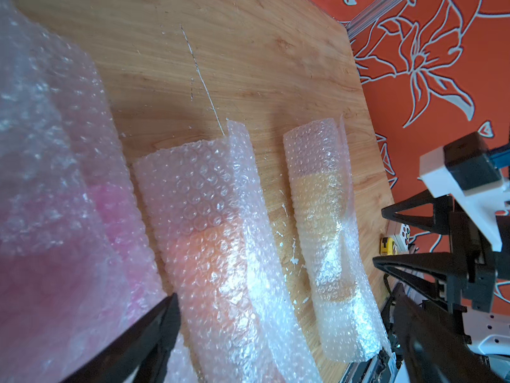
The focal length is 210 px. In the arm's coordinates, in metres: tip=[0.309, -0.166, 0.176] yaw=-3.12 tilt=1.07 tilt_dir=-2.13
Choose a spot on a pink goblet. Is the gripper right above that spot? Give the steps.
Pink goblet: at (44, 281)
Spot straight below the gripper: (197, 293)
Error right in the image ~ -0.080 m
Error up in the image ~ 0.011 m
Image right, in the arm's axes = (cos(yaw), sin(yaw)) = (cos(-3.12), sin(-3.12)) = (-1.000, -0.022)
Image up, in the arm's axes = (-sin(yaw), cos(yaw)) = (0.022, -1.000)
Move = error right * image right + error up * image up = -0.080 * (-1.000, -0.022) + 0.011 * (0.022, -1.000) = (0.080, -0.009) m
Goal = tip + move = (0.309, -0.166) + (0.080, -0.009) = (0.389, -0.175) m
Distance to move = sqrt(0.080**2 + (-0.009)**2) = 0.081 m
Lined up (within 0.02 m)? 0.081 >= 0.02, so no
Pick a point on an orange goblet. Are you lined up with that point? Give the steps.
Orange goblet: at (206, 256)
Spot straight below the gripper: (197, 293)
Error right in the image ~ -0.001 m
Error up in the image ~ 0.025 m
Image right, in the arm's axes = (cos(yaw), sin(yaw)) = (cos(-3.12), sin(-3.12)) = (-1.000, -0.022)
Image up, in the arm's axes = (-sin(yaw), cos(yaw)) = (0.022, -1.000)
Move = error right * image right + error up * image up = -0.001 * (-1.000, -0.022) + 0.025 * (0.022, -1.000) = (0.002, -0.025) m
Goal = tip + move = (0.309, -0.166) + (0.002, -0.025) = (0.311, -0.191) m
Distance to move = sqrt(0.002**2 + (-0.025)**2) = 0.025 m
Lined up (within 0.02 m)? 0.025 >= 0.02, so no
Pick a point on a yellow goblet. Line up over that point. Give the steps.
Yellow goblet: at (319, 198)
Spot straight below the gripper: (197, 293)
Error right in the image ~ 0.159 m
Error up in the image ~ 0.104 m
Image right, in the arm's axes = (cos(yaw), sin(yaw)) = (cos(-3.12), sin(-3.12)) = (-1.000, -0.022)
Image up, in the arm's axes = (-sin(yaw), cos(yaw)) = (0.022, -1.000)
Move = error right * image right + error up * image up = 0.159 * (-1.000, -0.022) + 0.104 * (0.022, -1.000) = (-0.157, -0.107) m
Goal = tip + move = (0.309, -0.166) + (-0.157, -0.107) = (0.152, -0.273) m
Distance to move = sqrt((-0.157)**2 + (-0.107)**2) = 0.190 m
Already lined up (within 0.02 m)? 0.190 >= 0.02, so no
